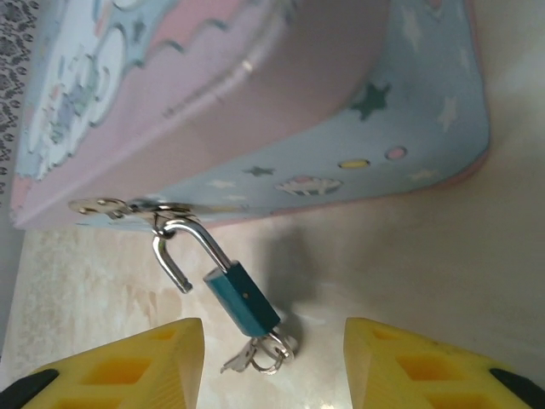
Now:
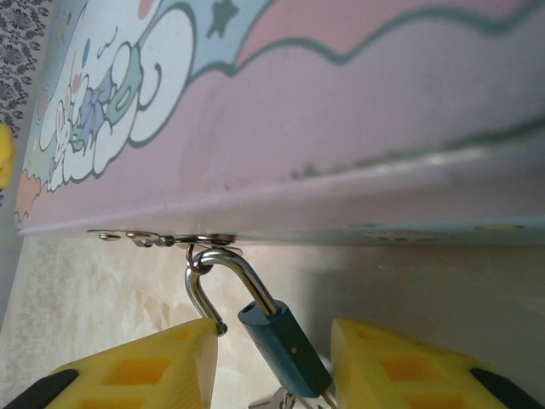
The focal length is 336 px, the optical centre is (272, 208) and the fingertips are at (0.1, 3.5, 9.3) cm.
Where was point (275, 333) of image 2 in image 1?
[229, 282]
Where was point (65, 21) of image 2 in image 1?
[44, 44]
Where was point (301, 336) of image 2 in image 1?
[250, 284]
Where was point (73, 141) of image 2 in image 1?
[54, 136]
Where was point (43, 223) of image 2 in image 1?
[33, 207]
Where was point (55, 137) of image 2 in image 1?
[40, 138]
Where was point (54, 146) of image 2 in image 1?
[40, 145]
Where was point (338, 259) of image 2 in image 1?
[287, 227]
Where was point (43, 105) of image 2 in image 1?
[29, 116]
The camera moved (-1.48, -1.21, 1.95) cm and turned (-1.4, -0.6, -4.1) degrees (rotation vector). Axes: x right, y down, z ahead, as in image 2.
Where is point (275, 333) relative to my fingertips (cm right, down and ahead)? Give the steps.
In image 1: (229, 282)
Lens distortion: small
Corrected for the turn = (229, 282) rotated by (1.4, 0.6, 4.1) degrees = (228, 270)
Disparity in y = 270 - 333 = -63 px
Pixels from centre = 270 - 208 = 62 px
Depth = (focal length · move down - pixels from centre · move ahead) / disparity = (336 · (-1.21) - 62 · 1.95) / (-63) = (-406.56 - 120.9) / (-63) = -527.46 / (-63) = 8.4 cm
Right of the camera = (x - centre x) · depth / focal length = (275 - 272) · 8.4 / 336 = 0.1 cm
Down from the camera = (y - centre y) · depth / focal length = (333 - 208) · 8.4 / 336 = 3.1 cm
Offset = (right, down, depth) - fingertips = (0.1, 3.1, 8.4) - (0.1, 3.5, 9.3) = (0.0, -0.4, -0.9) cm
Between the fingers? yes
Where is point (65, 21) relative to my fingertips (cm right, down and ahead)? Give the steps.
In image 1: (44, 44)
Lens distortion: small
Corrected for the turn = (44, 44) rotated by (1.4, 0.6, 4.1) degrees = (59, 19)
Disparity in x = 59 - 65 = -6 px, too small to triangulate
Depth ≈ 11.8 cm
Right of the camera = (x - centre x) · depth / focal length = (65 - 272) · 11.8 / 336 = -7.3 cm
Down from the camera = (y - centre y) · depth / focal length = (21 - 208) · 11.8 / 336 = -6.6 cm
Offset = (right, down, depth) - fingertips = (-7.3, -6.6, 11.8) - (0.1, 3.5, 9.3) = (-7.4, -10.1, 2.5) cm
Between the fingers? no
